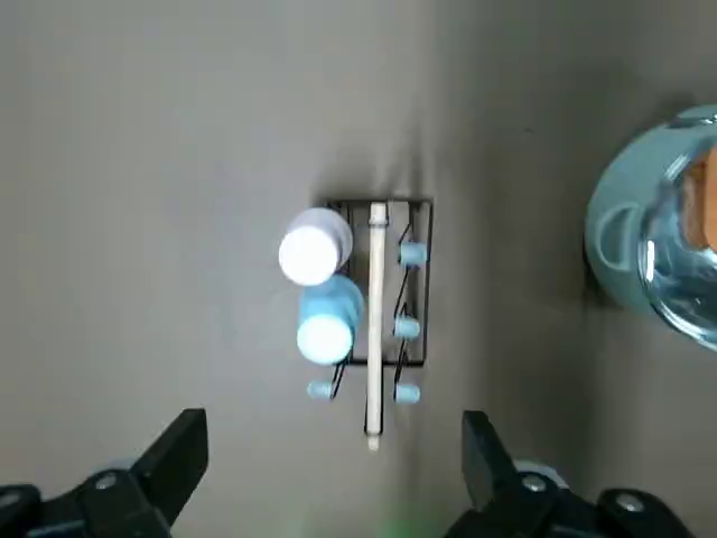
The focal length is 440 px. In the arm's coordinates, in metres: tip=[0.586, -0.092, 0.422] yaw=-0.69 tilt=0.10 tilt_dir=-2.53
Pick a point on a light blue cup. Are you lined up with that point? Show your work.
Light blue cup: at (329, 305)
Where the gripper would land: (368, 241)
Gap right in the image ≈ -0.036 m
Gap up in the image ≈ -0.045 m
Image right, in the arm's axes = (cos(yaw), sin(yaw)) = (cos(-0.69), sin(-0.69)) = (0.771, -0.637)
Image up, in the arm's axes = (-sin(yaw), cos(yaw)) = (0.637, 0.771)
Move = gap right × image right + gap up × image up = -0.036 × (0.771, -0.637) + (-0.045) × (0.637, 0.771) = (-0.056, -0.012) m
New position = tip + move = (0.586, -0.092) + (-0.056, -0.012) = (0.530, -0.104) m
Distance to move = √((-0.056)² + (-0.012)²) = 0.057 m
Lined up (within 0.02 m)? 0.057 ≥ 0.02, so no
